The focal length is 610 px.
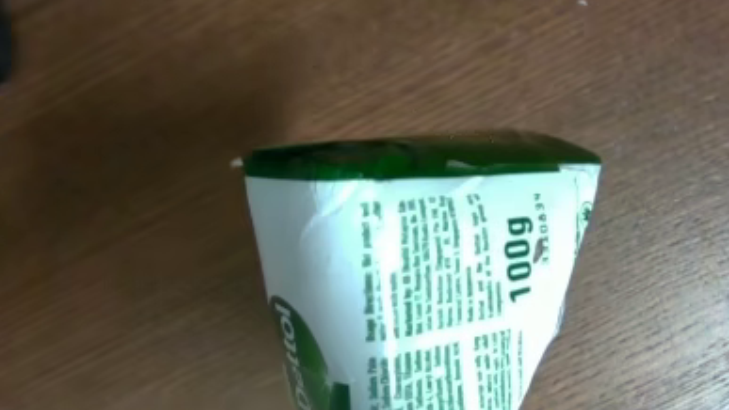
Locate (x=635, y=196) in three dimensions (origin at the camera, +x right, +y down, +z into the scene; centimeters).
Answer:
(8.2, -0.2, 18.4)

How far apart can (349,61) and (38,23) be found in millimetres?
95

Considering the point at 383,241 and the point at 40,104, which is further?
the point at 40,104

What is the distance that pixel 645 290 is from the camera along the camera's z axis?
0.605ft

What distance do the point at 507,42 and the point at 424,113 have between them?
32 mm

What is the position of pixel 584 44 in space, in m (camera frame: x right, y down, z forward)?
(0.065, -0.048, 0.185)

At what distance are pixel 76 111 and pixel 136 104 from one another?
0.062 feet

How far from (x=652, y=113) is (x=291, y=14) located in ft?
0.367

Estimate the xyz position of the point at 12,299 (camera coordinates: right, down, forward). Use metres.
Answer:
(-0.110, 0.030, 0.189)

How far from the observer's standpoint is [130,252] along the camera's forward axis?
188 mm

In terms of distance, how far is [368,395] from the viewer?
7.0cm

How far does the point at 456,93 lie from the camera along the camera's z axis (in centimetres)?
18.6

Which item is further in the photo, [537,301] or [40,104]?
[40,104]

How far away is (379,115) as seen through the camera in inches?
7.33

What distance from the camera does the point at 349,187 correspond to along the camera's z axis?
68 mm

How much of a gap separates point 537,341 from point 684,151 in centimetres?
13.3

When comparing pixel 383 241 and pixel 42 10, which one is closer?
pixel 383 241

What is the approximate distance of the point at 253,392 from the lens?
0.188 meters

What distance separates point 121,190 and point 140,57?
4.1cm

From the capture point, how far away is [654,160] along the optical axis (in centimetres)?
18.4

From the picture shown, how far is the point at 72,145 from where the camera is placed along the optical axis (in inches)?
7.41
